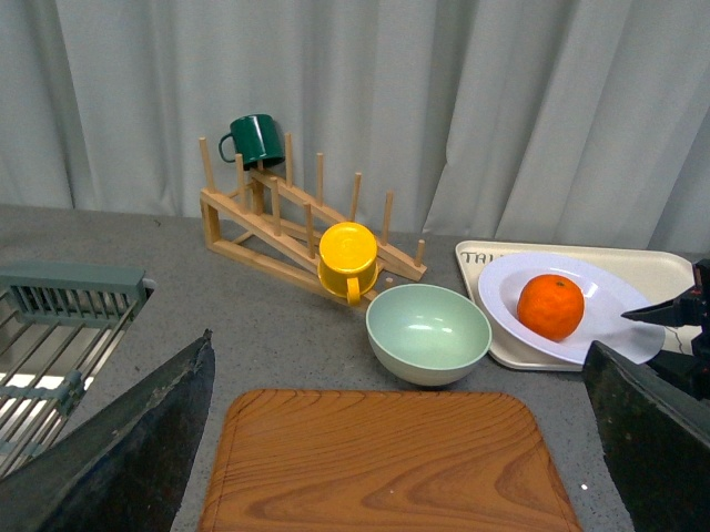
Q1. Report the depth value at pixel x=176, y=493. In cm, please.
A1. 8 cm

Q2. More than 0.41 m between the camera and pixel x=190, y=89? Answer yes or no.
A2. Yes

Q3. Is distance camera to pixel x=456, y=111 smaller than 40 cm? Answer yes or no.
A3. No

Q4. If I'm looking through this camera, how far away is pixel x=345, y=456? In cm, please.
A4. 39 cm

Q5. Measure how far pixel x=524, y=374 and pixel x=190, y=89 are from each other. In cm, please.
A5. 60 cm

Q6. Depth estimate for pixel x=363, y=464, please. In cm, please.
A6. 39 cm

